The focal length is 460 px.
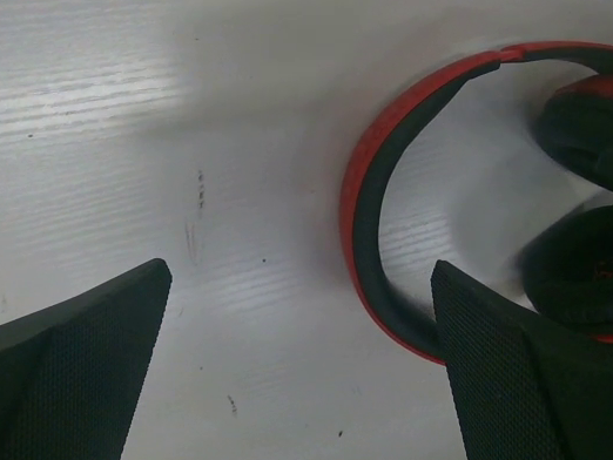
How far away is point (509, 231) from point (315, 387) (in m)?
0.15

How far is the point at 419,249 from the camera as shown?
27.1 centimetres

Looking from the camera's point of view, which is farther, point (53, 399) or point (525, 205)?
point (525, 205)

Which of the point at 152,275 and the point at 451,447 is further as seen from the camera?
the point at 451,447

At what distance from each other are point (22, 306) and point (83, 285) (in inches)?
1.22

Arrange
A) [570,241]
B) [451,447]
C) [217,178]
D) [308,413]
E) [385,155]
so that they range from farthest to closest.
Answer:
[451,447], [308,413], [570,241], [217,178], [385,155]

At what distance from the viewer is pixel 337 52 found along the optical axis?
0.23 m

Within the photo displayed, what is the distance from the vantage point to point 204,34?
0.21m

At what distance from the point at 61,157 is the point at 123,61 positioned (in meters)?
0.05

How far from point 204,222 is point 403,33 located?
0.14m

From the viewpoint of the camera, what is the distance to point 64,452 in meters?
0.09

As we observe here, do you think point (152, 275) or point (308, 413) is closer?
point (152, 275)

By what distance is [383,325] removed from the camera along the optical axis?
238mm

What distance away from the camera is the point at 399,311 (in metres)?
0.24

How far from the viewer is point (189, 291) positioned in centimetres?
24.9

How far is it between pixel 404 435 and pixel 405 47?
0.25 meters

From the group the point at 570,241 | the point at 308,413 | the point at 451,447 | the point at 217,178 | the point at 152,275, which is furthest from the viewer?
the point at 451,447

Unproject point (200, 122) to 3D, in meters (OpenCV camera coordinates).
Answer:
(-0.051, -0.052, 0.223)

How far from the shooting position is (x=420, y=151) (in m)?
0.25

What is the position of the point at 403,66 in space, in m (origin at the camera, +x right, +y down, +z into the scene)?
(0.050, -0.085, 0.235)

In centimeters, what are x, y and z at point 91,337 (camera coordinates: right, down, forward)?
(-4.7, 2.3, 10.1)

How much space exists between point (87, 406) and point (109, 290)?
0.089 feet

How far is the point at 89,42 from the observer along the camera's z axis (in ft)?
0.67
